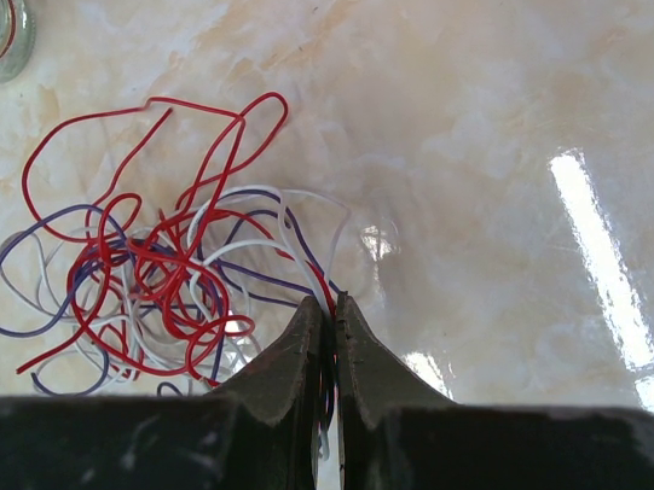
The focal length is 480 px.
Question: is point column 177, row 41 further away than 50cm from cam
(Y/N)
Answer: N

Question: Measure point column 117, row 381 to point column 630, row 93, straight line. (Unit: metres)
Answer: Straight line: 0.268m.

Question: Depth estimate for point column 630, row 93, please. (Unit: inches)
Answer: Somewhere near 6.7in.

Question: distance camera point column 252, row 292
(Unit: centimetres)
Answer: That's 22.2cm.

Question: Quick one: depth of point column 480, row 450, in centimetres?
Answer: It's 3.1cm away.

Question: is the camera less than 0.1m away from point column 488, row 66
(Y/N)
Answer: N

